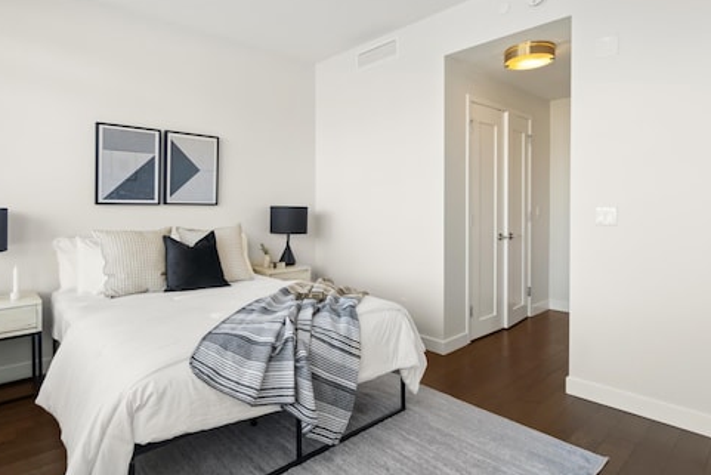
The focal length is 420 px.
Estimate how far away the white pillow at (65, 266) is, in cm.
302.1
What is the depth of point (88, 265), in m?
2.922
